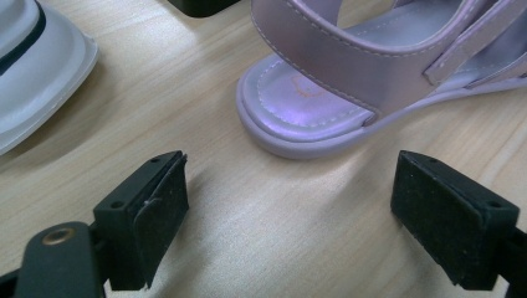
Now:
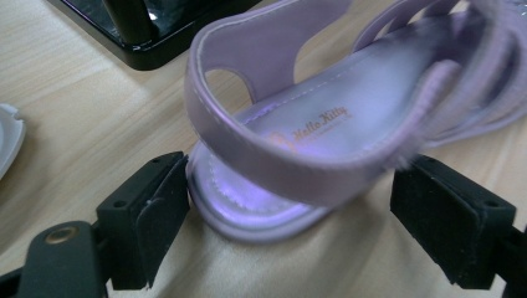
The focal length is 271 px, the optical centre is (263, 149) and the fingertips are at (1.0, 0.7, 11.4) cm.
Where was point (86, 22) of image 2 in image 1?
out of view
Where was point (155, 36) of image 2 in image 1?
out of view
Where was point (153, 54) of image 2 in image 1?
[207, 3]
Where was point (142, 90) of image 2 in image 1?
[194, 32]
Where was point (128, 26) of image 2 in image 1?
out of view
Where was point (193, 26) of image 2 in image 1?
out of view
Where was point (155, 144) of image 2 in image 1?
[205, 76]
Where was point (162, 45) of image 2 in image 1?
out of view
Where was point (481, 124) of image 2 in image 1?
[515, 77]
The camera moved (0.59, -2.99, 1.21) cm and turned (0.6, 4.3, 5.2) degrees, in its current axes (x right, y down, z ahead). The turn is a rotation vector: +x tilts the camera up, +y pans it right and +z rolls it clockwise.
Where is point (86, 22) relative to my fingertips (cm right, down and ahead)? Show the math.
Same point in image 1: out of view, so can't triangulate
Estimated depth ≈ 14.7 cm
Right of the camera ≈ -9.8 cm
Down from the camera ≈ -6.9 cm
Offset = (right, down, depth) − fingertips = (-9.8, -6.9, 14.7) − (1.0, 0.7, 11.4) = (-10.8, -7.6, 3.3) cm
Between the fingers? no
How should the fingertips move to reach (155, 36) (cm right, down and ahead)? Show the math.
Same point in image 1: out of view, so can't triangulate
Estimated depth ≈ 13.8 cm
Right of the camera = (x − centre x) × depth / focal length = (155 − 263) × 13.8 / 271 = -5.5 cm
Down from the camera = (y − centre y) × depth / focal length = (36 − 149) × 13.8 / 271 = -5.8 cm
Offset = (right, down, depth) − fingertips = (-5.5, -5.8, 13.8) − (1.0, 0.7, 11.4) = (-6.5, -6.5, 2.4) cm
Between the fingers? no
